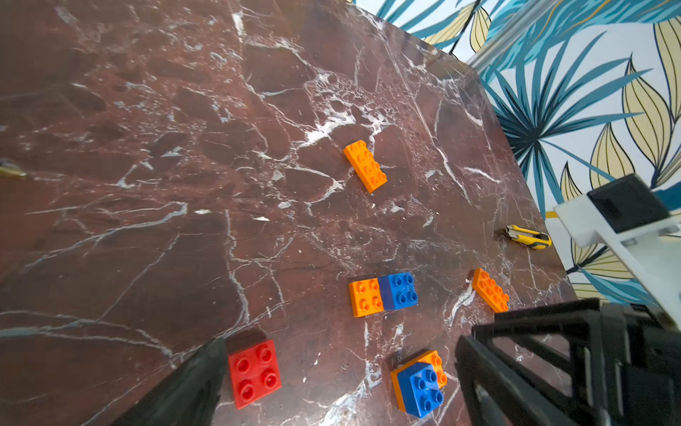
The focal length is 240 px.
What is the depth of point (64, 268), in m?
0.155
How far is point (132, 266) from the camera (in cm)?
17.3
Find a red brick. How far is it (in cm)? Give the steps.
Position in the image: (255, 371)
Edges: (231, 378), (278, 369)
Apparent span = sqrt((278 - 231)^2 + (378 - 369)^2) = 48 px
Real span: about 3.2 cm
Distance from the camera = focal length * real span / apparent span = 240 * 3.2 / 48 = 16.0 cm
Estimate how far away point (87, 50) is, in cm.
20.6
